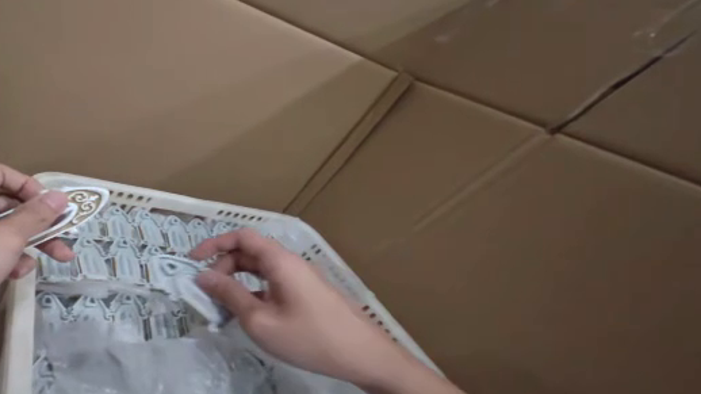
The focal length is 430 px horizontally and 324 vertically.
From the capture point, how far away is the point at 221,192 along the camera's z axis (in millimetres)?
690

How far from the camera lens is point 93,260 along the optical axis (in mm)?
372

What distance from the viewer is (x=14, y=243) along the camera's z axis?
15.6cm

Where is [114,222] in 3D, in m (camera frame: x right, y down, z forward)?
(-0.263, 0.039, 0.447)

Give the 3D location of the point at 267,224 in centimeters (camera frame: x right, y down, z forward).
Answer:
(-11.6, 5.5, 64.3)

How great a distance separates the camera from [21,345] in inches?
8.63

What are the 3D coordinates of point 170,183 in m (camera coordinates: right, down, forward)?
(-0.279, -0.031, 0.657)

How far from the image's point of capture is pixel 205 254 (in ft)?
0.980

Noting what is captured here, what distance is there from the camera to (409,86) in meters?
0.694

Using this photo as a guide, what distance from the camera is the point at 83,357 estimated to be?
0.275 metres

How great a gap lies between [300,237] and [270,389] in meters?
0.306

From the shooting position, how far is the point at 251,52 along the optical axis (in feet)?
1.835

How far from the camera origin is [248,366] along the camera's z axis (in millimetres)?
359
